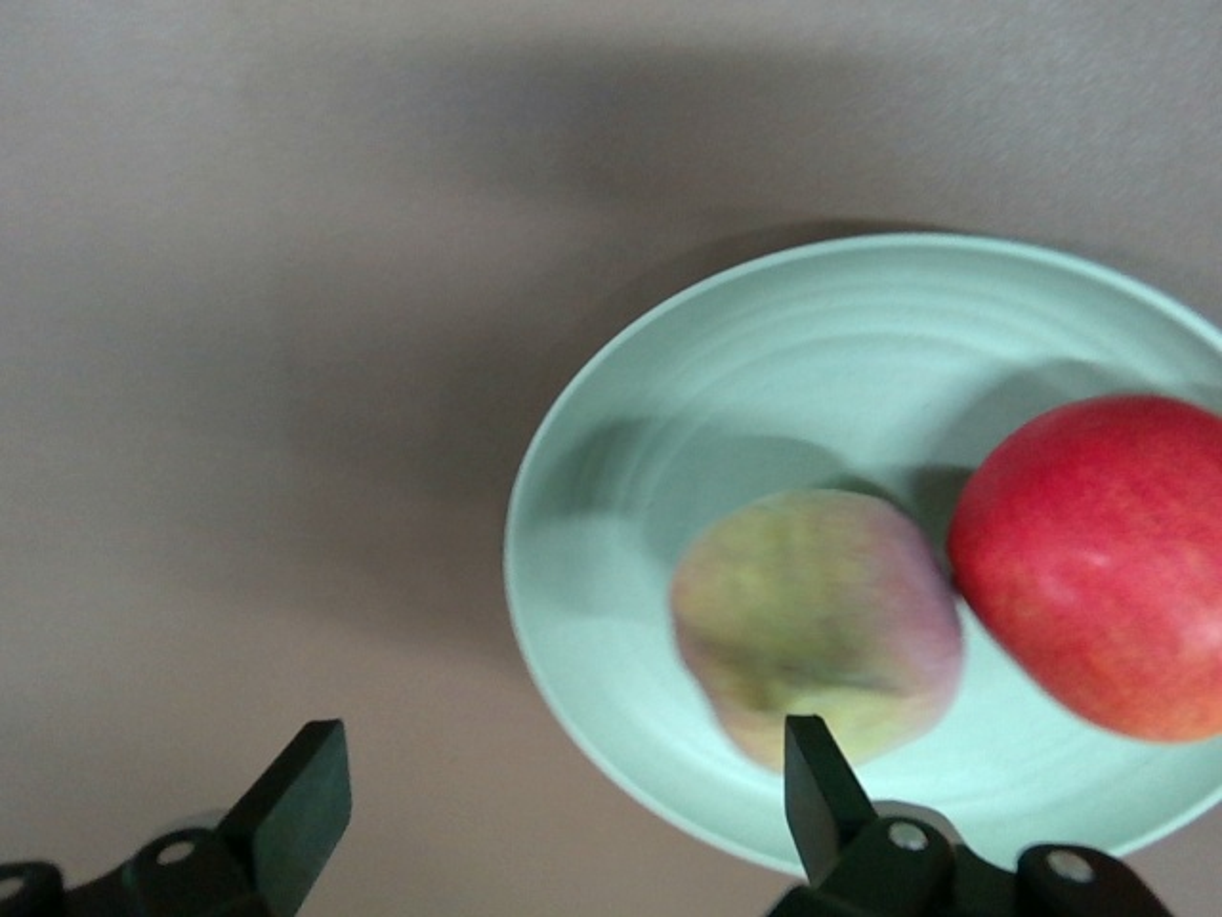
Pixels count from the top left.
Comparing the pale fruit seen at (820, 621) and the green plate seen at (632, 411), the more distant object is the green plate.
The true width of the pale fruit seen at (820, 621) is 7 centimetres.
Looking through the camera, the red fruit seen at (1096, 566) is about 15 centimetres away.
